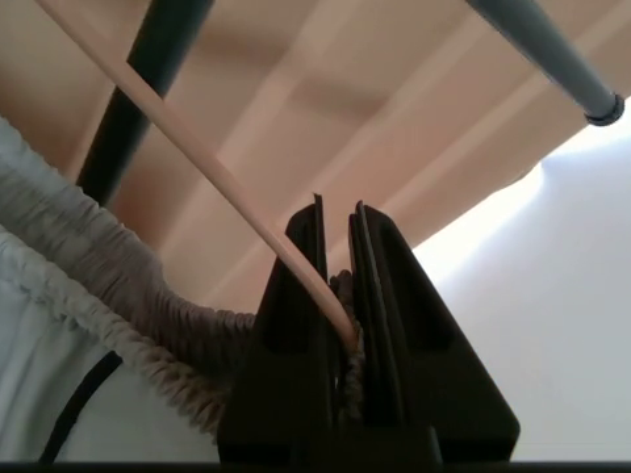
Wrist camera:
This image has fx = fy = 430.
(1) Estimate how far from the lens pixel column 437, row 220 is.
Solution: about 90.1 centimetres
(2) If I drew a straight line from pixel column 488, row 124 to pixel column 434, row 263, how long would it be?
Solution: about 35.1 centimetres
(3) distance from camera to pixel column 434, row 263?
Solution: about 92.0 centimetres
